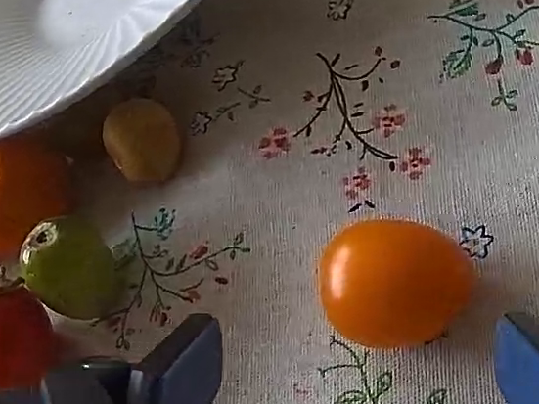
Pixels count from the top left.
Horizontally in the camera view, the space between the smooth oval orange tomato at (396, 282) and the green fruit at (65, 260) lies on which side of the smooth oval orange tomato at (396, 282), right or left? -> left
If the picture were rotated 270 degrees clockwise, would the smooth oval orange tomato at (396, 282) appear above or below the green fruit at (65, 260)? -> above
